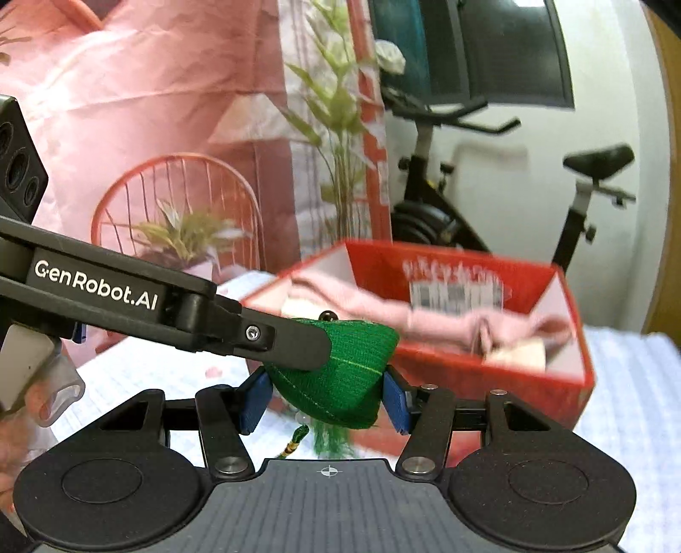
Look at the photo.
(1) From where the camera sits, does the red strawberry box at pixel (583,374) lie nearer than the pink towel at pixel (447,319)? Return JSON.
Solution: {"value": true}
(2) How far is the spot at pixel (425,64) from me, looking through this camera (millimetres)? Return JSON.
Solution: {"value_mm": 1221}
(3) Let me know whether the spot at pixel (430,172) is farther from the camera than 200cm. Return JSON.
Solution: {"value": false}
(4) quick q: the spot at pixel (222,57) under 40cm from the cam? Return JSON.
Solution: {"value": false}
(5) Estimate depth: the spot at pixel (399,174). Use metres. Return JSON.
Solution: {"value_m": 1.119}
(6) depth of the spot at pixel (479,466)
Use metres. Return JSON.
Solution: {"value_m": 0.053}
